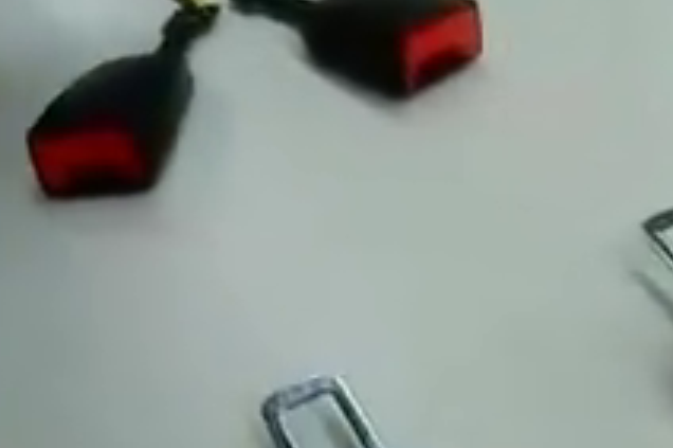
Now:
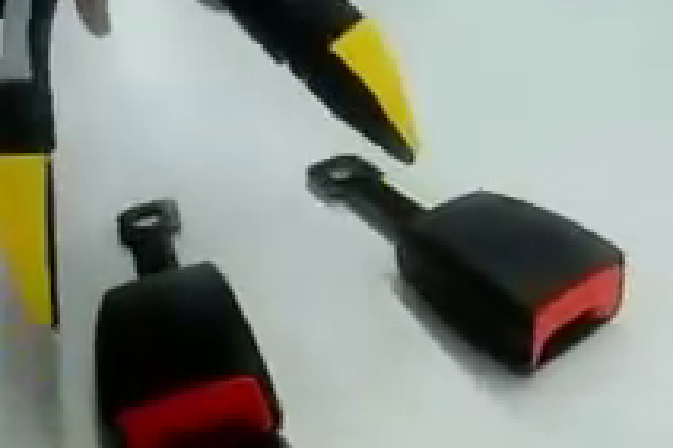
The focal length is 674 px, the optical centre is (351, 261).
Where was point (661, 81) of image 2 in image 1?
out of view
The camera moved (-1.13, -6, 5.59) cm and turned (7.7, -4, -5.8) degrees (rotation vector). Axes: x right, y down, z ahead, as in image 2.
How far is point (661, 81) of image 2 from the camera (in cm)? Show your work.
In image 1: out of view, so can't triangulate
Estimated depth ~ 37.5 cm
